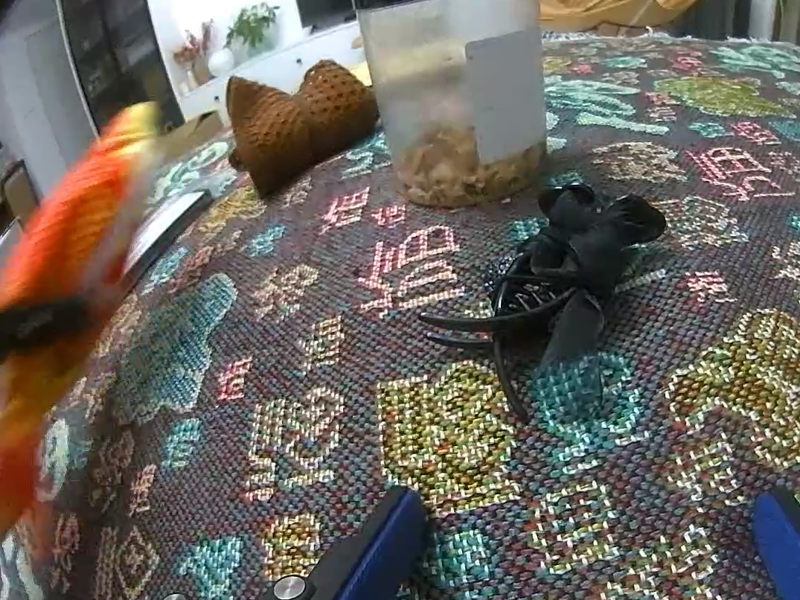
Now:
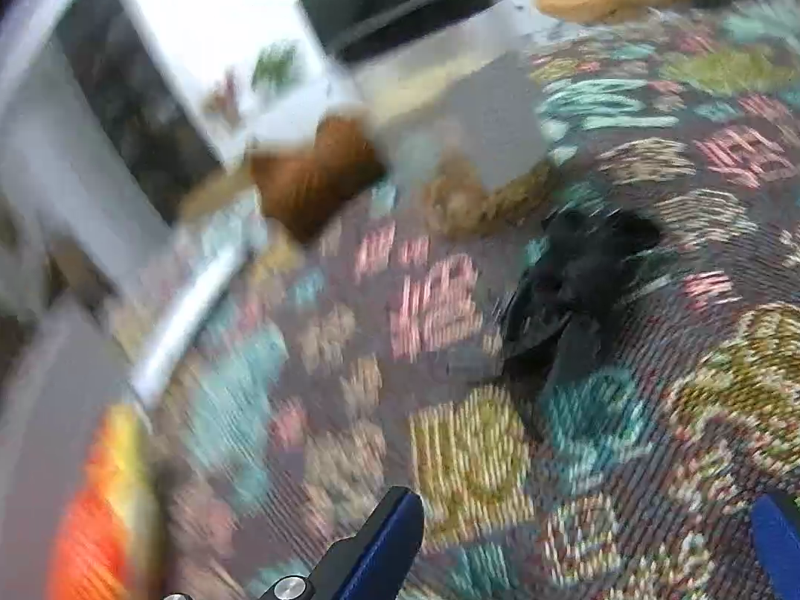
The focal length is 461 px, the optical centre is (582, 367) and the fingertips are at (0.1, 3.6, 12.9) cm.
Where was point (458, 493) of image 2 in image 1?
[431, 471]
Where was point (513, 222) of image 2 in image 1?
[499, 200]
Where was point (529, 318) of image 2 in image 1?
[523, 292]
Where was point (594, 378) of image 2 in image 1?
[585, 362]
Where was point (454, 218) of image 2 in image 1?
[438, 187]
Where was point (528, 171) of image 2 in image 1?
[521, 151]
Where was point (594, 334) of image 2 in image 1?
[596, 313]
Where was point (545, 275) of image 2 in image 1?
[547, 248]
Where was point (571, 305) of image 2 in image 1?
[575, 281]
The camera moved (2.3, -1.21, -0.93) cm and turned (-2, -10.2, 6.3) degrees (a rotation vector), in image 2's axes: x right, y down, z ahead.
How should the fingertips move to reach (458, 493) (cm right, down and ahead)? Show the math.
Same point in image 1: (431, 471)
Lens distortion: small
Corrected for the turn = (431, 471) rotated by (2, 10.2, -6.3) degrees = (529, 461)
Shift in x = 529 − 458 = 71 px
Pixels from centre = 529 − 582 = -53 px
Depth = (focal length × move right − pixels from centre × move ahead) ÷ shift = (461 × 2.3 − (-53) × (-0.93)) ÷ 71 = (1060.3 − 49.29) ÷ 71 = 1011.01 ÷ 71 = 14.2 cm
Right of the camera ≈ -4.0 cm
Down from the camera ≈ 4.1 cm
Offset = (right, down, depth) − fingertips = (-4.0, 4.1, 14.2) − (0.1, 3.6, 12.9) = (-4.1, 0.5, 1.3) cm
Between the fingers? maybe
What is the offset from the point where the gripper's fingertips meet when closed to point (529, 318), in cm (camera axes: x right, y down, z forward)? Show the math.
Same point in image 1: (523, 292)
Lens distortion: small
Corrected for the turn = (523, 292) rotated by (2, 10.2, -6.3) degrees = (596, 279)
Shift in x = 596 − 529 = 67 px
Pixels from centre = 596 − 582 = 14 px
Depth = (focal length × move right − pixels from centre × move ahead) ÷ shift = (461 × 2.3 − 14 × (-0.93)) ÷ 67 = (1060.3 − (-13.02)) ÷ 67 = 1073.32 ÷ 67 = 16.0 cm
Right of the camera = (x − centre x) × depth ÷ focal length = (529 − 582) × 16.0 ÷ 461 = -1.8 cm
Down from the camera = (y − centre y) × depth ÷ focal length = (318 − 367) × 16.0 ÷ 461 = -1.7 cm
Offset = (right, down, depth) − fingertips = (-1.8, -1.7, 16.0) − (0.1, 3.6, 12.9) = (-1.9, -5.3, 3.1) cm
Between the fingers? no
